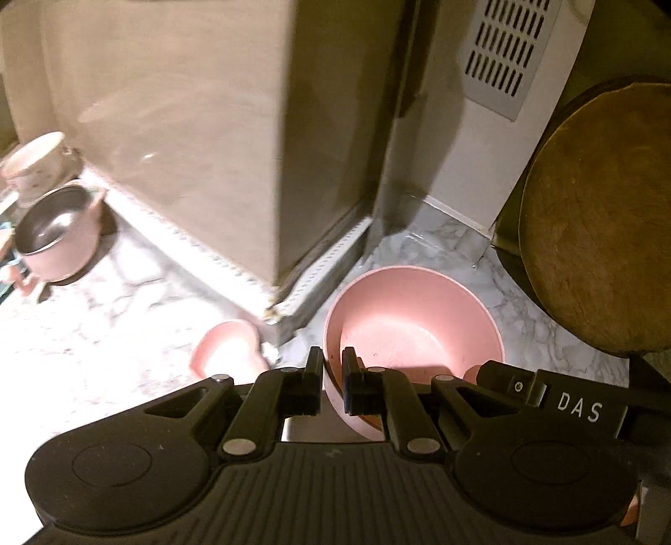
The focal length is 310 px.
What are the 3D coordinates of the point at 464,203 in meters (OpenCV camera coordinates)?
(0.168, -0.097, 0.371)

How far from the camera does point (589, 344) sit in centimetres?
35.4

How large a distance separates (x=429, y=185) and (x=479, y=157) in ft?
0.265

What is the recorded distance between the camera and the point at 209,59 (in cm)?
12.9

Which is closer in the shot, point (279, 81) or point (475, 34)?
point (279, 81)

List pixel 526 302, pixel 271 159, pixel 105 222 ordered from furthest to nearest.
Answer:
pixel 526 302
pixel 105 222
pixel 271 159

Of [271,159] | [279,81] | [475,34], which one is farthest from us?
[475,34]

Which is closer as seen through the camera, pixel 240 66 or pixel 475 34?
pixel 240 66

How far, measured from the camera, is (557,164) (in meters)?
0.248

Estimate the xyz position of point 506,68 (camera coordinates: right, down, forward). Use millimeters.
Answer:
(180, -218, 234)

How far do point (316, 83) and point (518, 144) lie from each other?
25.7 cm

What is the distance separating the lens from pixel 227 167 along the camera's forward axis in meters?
0.182

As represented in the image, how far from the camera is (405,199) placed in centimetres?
40.4

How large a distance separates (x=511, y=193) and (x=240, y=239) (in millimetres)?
314

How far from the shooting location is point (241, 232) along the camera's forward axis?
8.81 inches

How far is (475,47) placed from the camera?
23.4 cm

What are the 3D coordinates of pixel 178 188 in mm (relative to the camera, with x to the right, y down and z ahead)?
(-128, -76, 232)

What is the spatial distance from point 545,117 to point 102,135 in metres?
0.481

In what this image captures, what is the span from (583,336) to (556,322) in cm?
5.4

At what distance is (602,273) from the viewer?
0.281 m

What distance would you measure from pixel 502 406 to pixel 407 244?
0.358 metres

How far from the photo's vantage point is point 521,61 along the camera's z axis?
21.7 centimetres
